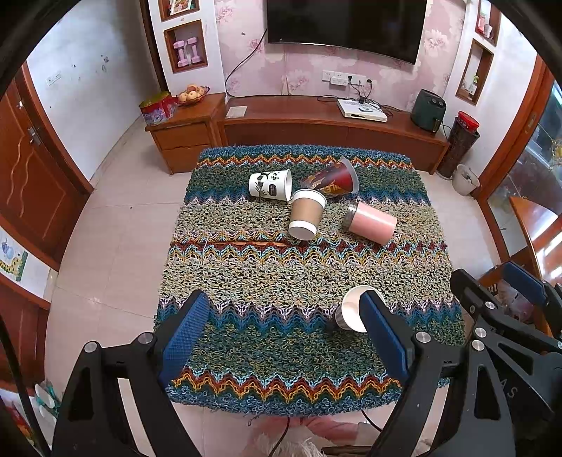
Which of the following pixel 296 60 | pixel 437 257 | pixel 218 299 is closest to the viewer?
pixel 218 299

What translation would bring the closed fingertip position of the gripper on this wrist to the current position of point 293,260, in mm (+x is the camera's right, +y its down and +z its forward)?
(22, 16, 295)

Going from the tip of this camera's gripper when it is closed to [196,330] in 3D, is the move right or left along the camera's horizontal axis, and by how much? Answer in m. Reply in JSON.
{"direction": "left", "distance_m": 0.045}

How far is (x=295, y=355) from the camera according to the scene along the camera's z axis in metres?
0.33

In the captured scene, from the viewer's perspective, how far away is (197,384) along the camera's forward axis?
0.30m

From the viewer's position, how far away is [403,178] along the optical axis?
0.54 m

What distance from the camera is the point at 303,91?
1412 mm

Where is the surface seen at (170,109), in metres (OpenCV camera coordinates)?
(-0.724, -0.811, 1.092)

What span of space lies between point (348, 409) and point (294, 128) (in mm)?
1433

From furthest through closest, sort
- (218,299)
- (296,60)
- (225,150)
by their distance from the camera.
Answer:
(296,60) → (225,150) → (218,299)

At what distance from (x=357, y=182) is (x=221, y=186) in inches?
12.94

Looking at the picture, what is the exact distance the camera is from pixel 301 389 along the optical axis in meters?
0.30

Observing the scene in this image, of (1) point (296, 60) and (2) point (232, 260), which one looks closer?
(2) point (232, 260)

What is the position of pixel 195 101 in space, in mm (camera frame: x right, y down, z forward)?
(-587, -899, 1167)

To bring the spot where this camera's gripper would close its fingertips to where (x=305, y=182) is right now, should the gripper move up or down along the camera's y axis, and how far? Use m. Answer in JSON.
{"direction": "up", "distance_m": 0.148}

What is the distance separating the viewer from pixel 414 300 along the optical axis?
37.2 centimetres

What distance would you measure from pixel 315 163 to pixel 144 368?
585 millimetres

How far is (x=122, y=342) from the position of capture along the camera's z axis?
2.896 feet

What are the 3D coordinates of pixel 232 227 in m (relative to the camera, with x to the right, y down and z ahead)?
(-0.108, -0.016, 0.465)

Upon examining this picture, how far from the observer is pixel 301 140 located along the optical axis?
1.38 m

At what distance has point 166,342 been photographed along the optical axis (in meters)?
0.07

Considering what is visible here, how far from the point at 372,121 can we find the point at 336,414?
156.0 centimetres

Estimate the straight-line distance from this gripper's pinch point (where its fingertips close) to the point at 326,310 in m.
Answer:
0.28

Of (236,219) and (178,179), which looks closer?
(236,219)

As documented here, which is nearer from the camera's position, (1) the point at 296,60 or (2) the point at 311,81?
(1) the point at 296,60

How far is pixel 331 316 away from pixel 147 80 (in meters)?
3.27

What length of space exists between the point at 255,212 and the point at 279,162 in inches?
7.12
